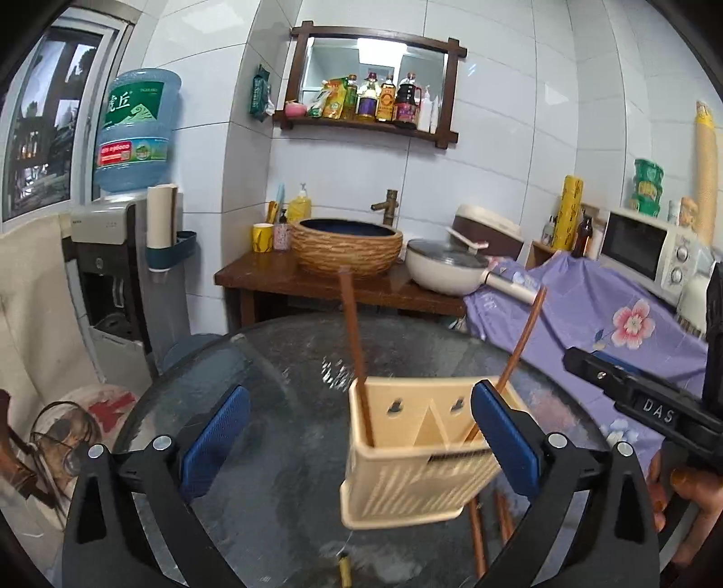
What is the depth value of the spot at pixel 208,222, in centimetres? 78.1
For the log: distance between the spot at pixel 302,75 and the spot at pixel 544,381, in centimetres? 138.8
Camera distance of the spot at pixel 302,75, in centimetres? 88.1
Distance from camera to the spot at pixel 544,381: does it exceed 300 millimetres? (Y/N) Y
